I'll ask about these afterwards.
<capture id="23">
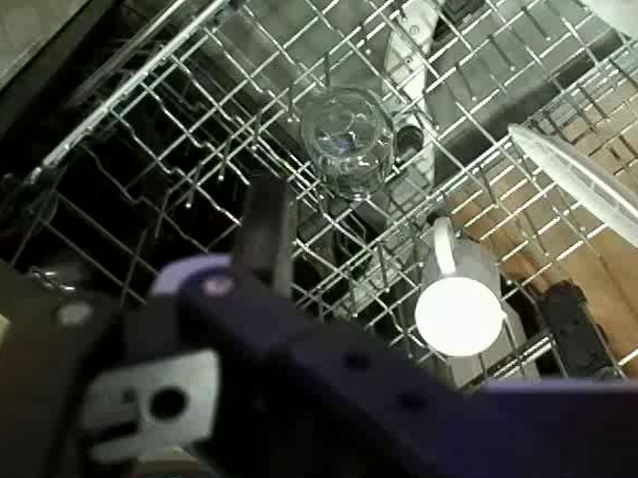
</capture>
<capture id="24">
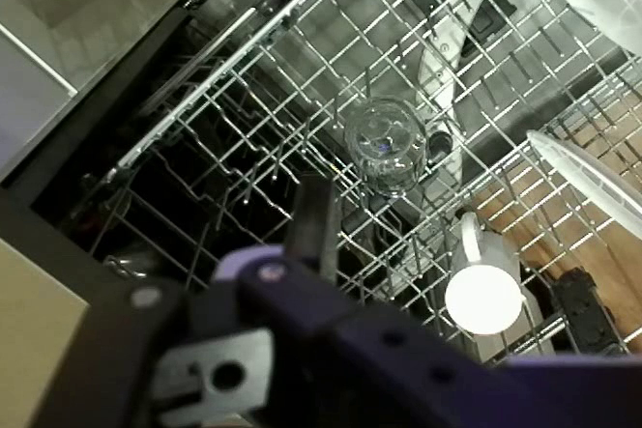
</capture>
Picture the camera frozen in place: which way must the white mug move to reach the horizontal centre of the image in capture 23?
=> left
